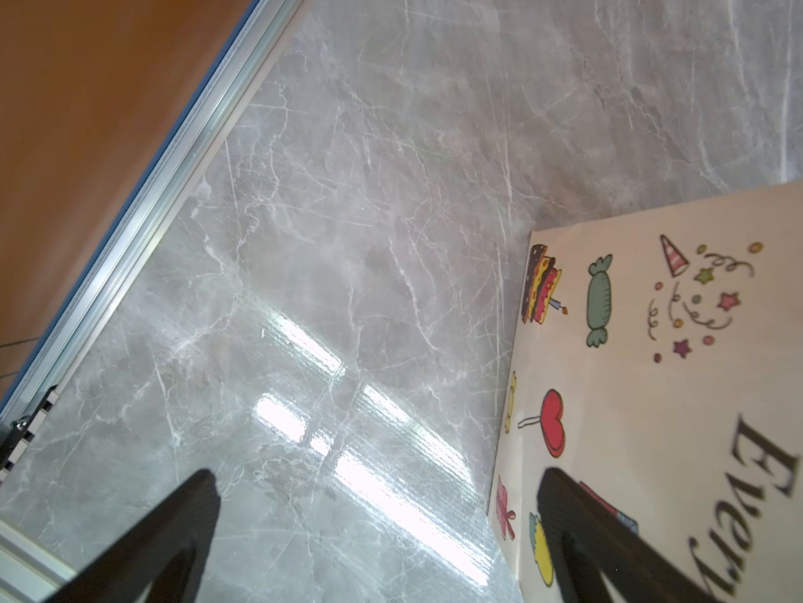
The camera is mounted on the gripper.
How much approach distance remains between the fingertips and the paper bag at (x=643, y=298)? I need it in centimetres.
5.9 centimeters
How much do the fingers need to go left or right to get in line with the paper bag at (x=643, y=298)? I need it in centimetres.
right: 10.6 centimeters
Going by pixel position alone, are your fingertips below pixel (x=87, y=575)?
no
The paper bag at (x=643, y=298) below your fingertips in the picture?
no
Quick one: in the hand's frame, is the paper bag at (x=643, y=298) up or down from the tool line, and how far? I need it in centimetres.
up: 2.6 centimeters
